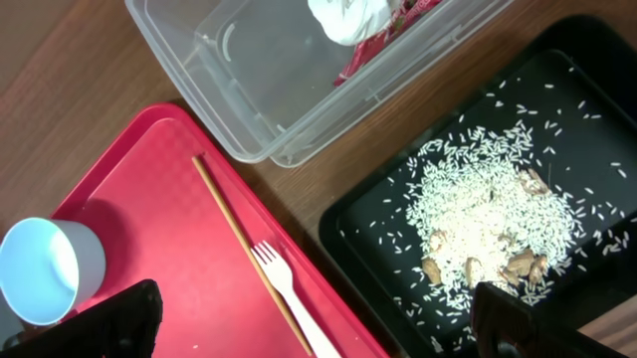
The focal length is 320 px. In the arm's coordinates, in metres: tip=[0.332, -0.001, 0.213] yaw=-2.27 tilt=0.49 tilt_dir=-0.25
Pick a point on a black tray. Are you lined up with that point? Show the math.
Black tray: pixel (578, 59)
Where the gripper would land: (370, 216)
Offset right in the image ≈ 0.173 m
Offset up in the image ≈ 0.136 m
Image right, in the arm's axes = (cos(yaw), sin(yaw)) = (cos(-2.27), sin(-2.27)) = (-0.644, -0.765)
Image up, in the arm's axes = (-sin(yaw), cos(yaw)) = (0.765, -0.644)
Move = offset right × image right + offset up × image up = 0.173 × (-0.644, -0.765) + 0.136 × (0.765, -0.644) = (-0.007, -0.220) m
New position = tip + move = (0.332, -0.001) + (-0.007, -0.220) = (0.325, -0.221) m
Distance to move = √((-0.007)² + (-0.220)²) = 0.220 m
Lined up (within 0.02 m)? 0.220 ≥ 0.02, so no
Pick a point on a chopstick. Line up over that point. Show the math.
Chopstick: pixel (202, 170)
Where the gripper would land: (370, 216)
Offset right in the image ≈ -0.181 m
Offset up in the image ≈ 0.046 m
Image right, in the arm's axes = (cos(yaw), sin(yaw)) = (cos(-2.27), sin(-2.27)) = (-0.644, -0.765)
Image up, in the arm's axes = (-sin(yaw), cos(yaw)) = (0.765, -0.644)
Move = offset right × image right + offset up × image up = -0.181 × (-0.644, -0.765) + 0.046 × (0.765, -0.644) = (0.152, 0.109) m
New position = tip + move = (0.332, -0.001) + (0.152, 0.109) = (0.484, 0.108) m
Distance to move = √(0.152² + 0.109²) = 0.187 m
Lined up before moving (within 0.02 m)? 0.187 ≥ 0.02, so no
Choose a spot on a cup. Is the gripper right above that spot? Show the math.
Cup: pixel (52, 250)
Where the gripper would land: (370, 216)
Offset right in the image ≈ -0.385 m
Offset up in the image ≈ -0.051 m
Image right, in the arm's axes = (cos(yaw), sin(yaw)) = (cos(-2.27), sin(-2.27)) = (-0.644, -0.765)
Image up, in the arm's axes = (-sin(yaw), cos(yaw)) = (0.765, -0.644)
Move = offset right × image right + offset up × image up = -0.385 × (-0.644, -0.765) + (-0.051) × (0.765, -0.644) = (0.209, 0.327) m
New position = tip + move = (0.332, -0.001) + (0.209, 0.327) = (0.541, 0.326) m
Distance to move = √(0.209² + 0.327²) = 0.388 m
Lined up (within 0.02 m)? 0.388 ≥ 0.02, so no
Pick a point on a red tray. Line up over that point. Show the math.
Red tray: pixel (140, 199)
Where the gripper would land: (370, 216)
Offset right in the image ≈ -0.269 m
Offset up in the image ≈ 0.013 m
Image right, in the arm's axes = (cos(yaw), sin(yaw)) = (cos(-2.27), sin(-2.27)) = (-0.644, -0.765)
Image up, in the arm's axes = (-sin(yaw), cos(yaw)) = (0.765, -0.644)
Move = offset right × image right + offset up × image up = -0.269 × (-0.644, -0.765) + 0.013 × (0.765, -0.644) = (0.183, 0.197) m
New position = tip + move = (0.332, -0.001) + (0.183, 0.197) = (0.515, 0.196) m
Distance to move = √(0.183² + 0.197²) = 0.269 m
Lined up before moving (within 0.02 m)? 0.269 ≥ 0.02, so no
